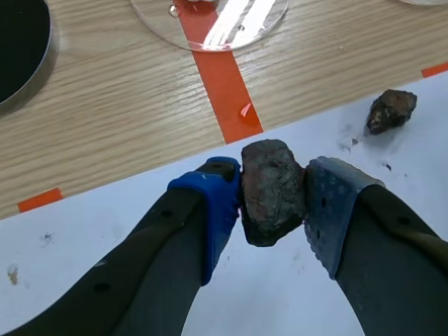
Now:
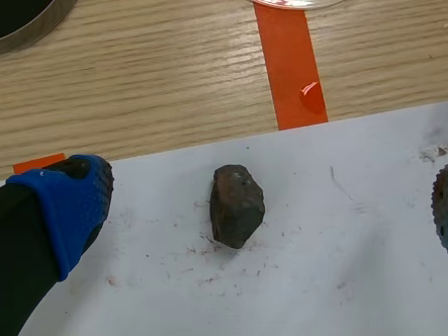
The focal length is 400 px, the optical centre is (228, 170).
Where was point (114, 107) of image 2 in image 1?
[94, 146]
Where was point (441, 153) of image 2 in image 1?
[354, 142]
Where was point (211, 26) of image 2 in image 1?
[162, 73]
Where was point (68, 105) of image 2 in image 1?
[56, 149]
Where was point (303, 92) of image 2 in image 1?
[242, 113]
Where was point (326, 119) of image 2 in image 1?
[261, 130]
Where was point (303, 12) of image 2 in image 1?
[231, 52]
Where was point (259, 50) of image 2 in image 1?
[201, 85]
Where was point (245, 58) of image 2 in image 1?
[191, 93]
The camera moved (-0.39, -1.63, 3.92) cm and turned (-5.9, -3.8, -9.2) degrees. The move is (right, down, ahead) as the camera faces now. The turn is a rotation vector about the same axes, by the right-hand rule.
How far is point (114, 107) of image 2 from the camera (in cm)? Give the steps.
Same point in image 1: (94, 146)
Lens distortion: small
With the camera's turn undone = (94, 146) rotated by (5.9, 3.8, 9.2) degrees = (130, 86)
Disparity in y = 86 - 107 = -21 px
Pixels from centre = 86 - 170 = -84 px
Depth = (focal length · move down - pixels from centre · move ahead) / disparity = (400 · (-1.63) - (-84) · 3.92) / (-21) = (-652 - (-329.28)) / (-21) = -322.72 / (-21) = 15.4 cm
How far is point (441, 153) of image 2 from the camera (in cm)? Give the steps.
Same point in image 1: (354, 142)
Lens distortion: small
With the camera's turn undone = (354, 142) rotated by (5.9, 3.8, 9.2) degrees = (392, 123)
Disparity in x = 392 - 441 = -49 px
Pixels from centre = 392 - 228 = 164 px
Depth = (focal length · move right - pixels from centre · move ahead) / disparity = (400 · (-0.39) - 164 · 3.92) / (-49) = (-156 - 642.88) / (-49) = -798.88 / (-49) = 16.3 cm
